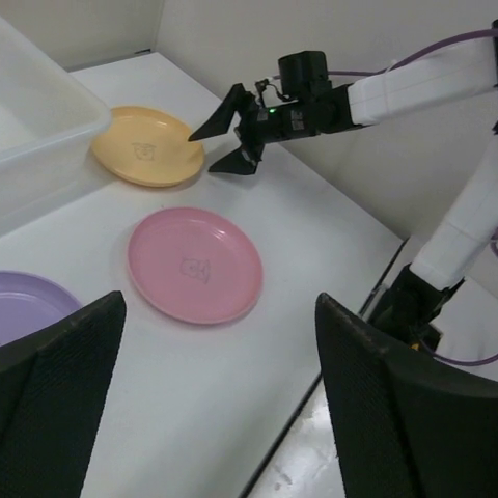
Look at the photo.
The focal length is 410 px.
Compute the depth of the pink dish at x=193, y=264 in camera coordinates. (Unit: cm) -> I'd say 59.4 cm.
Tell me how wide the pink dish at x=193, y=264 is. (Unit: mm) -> I'd put it at 199 mm.
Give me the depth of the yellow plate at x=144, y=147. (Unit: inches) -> It's about 28.1 in away.
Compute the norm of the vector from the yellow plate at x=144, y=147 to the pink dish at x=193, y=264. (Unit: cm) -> My estimate is 25.3 cm.
